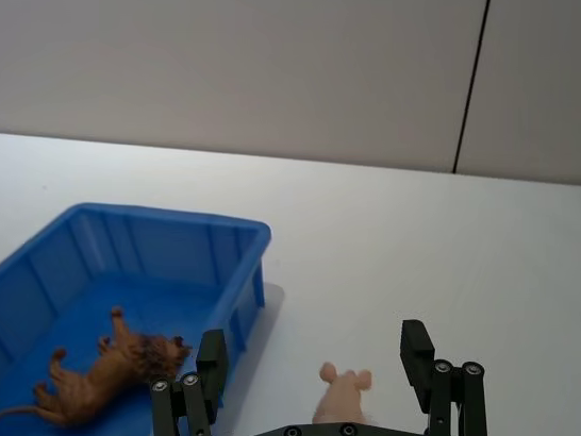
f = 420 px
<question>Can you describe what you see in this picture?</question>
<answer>I see a blue plastic bin with a brown toy lion lying inside it, and a pinkish toy animal on a white table near my black gripper fingers.</answer>
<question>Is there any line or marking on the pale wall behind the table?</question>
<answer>Yes, a thin dark line runs down the right part of the wall.</answer>
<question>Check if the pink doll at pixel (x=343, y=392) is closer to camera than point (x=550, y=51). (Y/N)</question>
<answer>Y</answer>
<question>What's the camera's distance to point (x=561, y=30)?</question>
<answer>Along the camera's viewing axis, point (x=561, y=30) is 42.0 centimetres out.</answer>
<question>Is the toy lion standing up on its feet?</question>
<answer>No, the toy lion is lying on its side.</answer>
